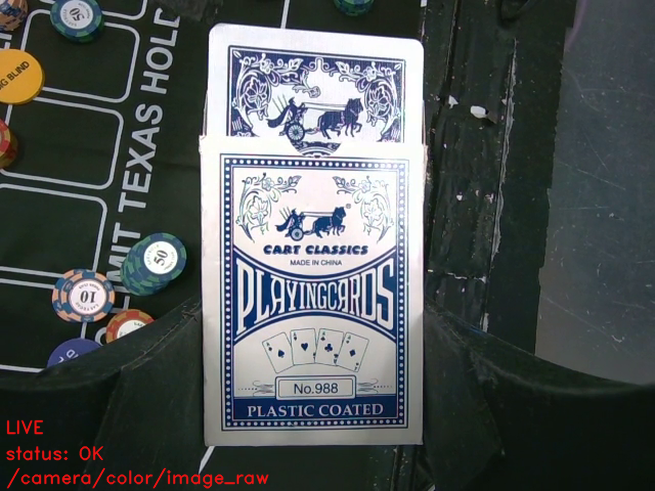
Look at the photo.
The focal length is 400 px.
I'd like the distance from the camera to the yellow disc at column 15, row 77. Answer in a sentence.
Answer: The yellow disc at column 15, row 77 sits about 33.7 centimetres away.
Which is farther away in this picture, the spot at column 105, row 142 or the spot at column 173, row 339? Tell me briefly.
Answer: The spot at column 105, row 142, by depth.
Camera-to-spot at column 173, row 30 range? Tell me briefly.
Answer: About 36.1 centimetres from the camera.
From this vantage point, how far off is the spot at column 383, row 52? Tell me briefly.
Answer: Somewhere near 11.8 centimetres.
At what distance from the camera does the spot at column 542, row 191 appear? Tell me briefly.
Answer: Approximately 40.1 centimetres.
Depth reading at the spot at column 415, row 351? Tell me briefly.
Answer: 11.5 centimetres or so.
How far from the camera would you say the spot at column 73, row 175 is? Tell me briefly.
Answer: 34.0 centimetres.
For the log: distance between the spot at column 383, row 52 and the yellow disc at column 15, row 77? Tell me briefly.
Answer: Around 36.5 centimetres.
